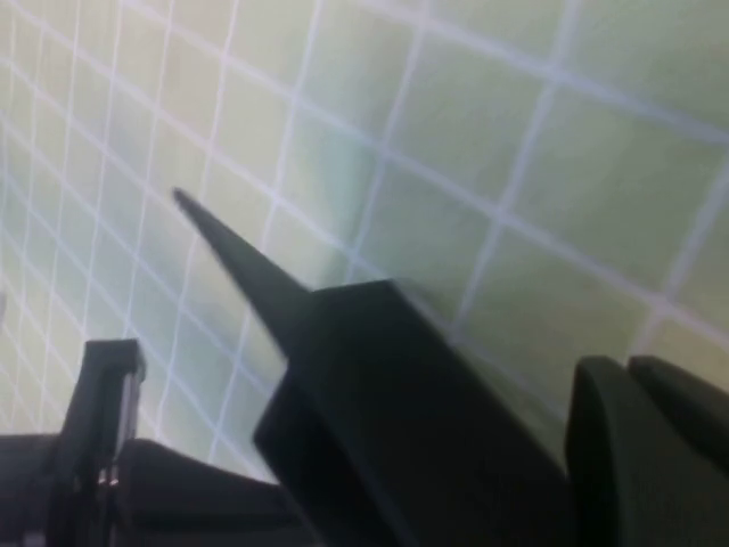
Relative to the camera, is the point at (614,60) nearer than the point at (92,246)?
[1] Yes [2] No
1

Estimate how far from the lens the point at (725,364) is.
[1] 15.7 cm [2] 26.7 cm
1

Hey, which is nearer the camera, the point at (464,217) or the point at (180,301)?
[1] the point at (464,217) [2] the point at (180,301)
1

